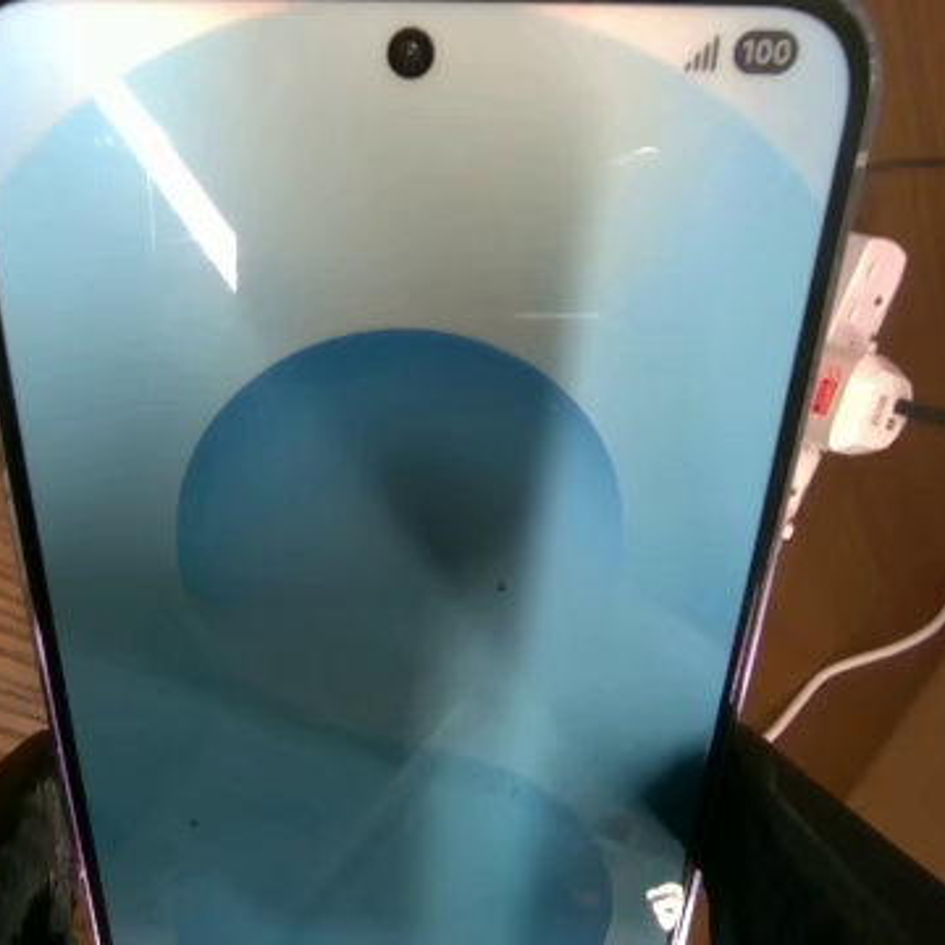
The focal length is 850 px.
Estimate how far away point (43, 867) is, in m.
0.082
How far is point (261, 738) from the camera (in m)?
0.086
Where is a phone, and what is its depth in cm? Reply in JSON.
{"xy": [402, 248], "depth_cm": 6.9}
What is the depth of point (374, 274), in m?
0.069
